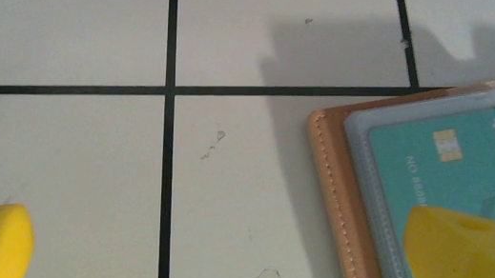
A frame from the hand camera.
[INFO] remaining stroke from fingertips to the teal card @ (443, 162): 3.8 centimetres.
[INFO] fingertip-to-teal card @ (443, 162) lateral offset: 8.0 centimetres to the right.
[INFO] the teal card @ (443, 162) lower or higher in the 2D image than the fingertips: Higher.
